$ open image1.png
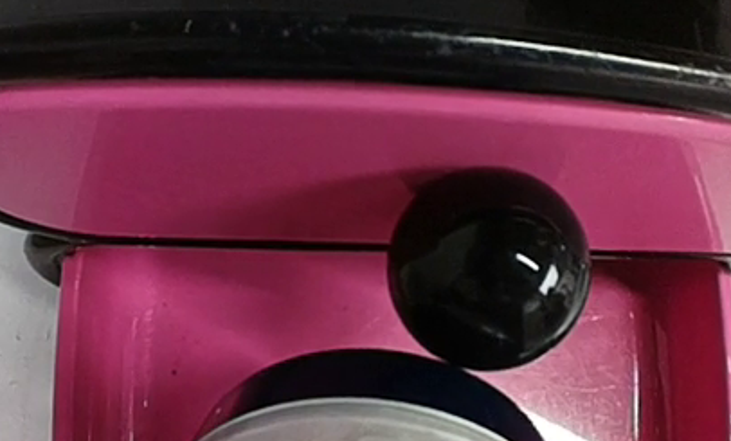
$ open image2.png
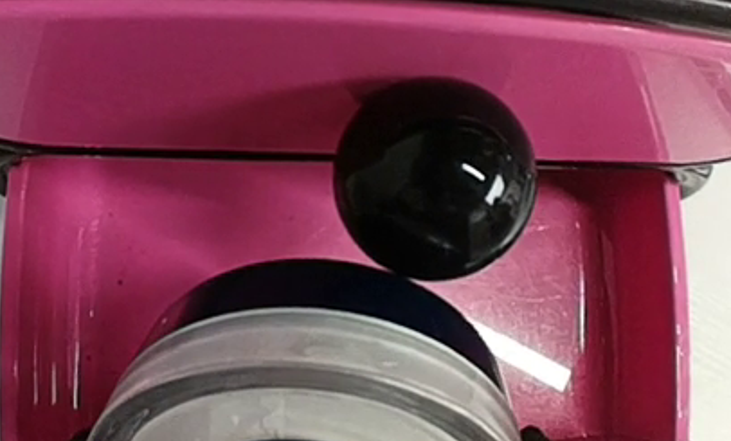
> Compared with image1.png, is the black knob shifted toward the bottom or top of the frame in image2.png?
Top.
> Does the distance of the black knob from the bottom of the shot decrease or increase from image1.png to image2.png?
Increase.
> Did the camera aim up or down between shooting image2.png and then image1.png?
Up.
